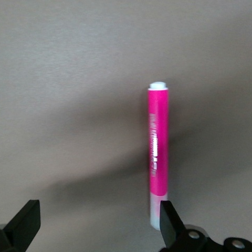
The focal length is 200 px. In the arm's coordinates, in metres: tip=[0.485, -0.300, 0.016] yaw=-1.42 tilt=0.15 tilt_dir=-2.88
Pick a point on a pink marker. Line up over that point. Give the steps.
Pink marker: pixel (158, 152)
Where the gripper would land: (101, 190)
Gap right in the picture ≈ 0.048 m
Gap up in the picture ≈ 0.039 m
Picture right, in the arm's axes = (cos(yaw), sin(yaw)) = (cos(-1.42), sin(-1.42)) = (0.150, -0.989)
Picture up, in the arm's axes = (-sin(yaw), cos(yaw)) = (0.989, 0.150)
Move = gap right × picture right + gap up × picture up = 0.048 × (0.150, -0.989) + 0.039 × (0.989, 0.150) = (0.046, -0.042) m
Goal = tip + move = (0.485, -0.300) + (0.046, -0.042) = (0.531, -0.342) m
Length of the move = √(0.046² + (-0.042)²) = 0.062 m
Lined up to begin with (within 0.02 m)? 0.062 ≥ 0.02, so no
